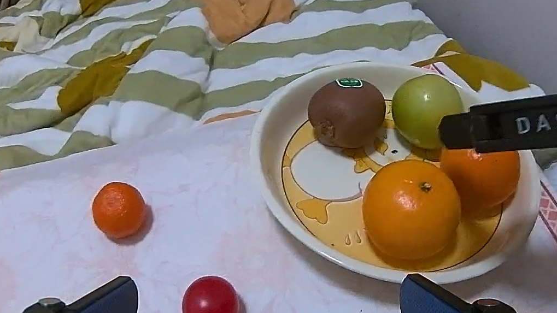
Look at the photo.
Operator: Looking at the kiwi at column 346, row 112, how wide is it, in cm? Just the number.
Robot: 5.6
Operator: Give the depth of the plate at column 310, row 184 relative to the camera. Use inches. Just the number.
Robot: 10.9
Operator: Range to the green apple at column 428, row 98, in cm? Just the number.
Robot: 26.7
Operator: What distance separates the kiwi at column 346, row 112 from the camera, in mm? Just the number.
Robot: 275
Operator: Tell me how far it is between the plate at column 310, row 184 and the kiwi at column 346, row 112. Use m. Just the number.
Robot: 0.055
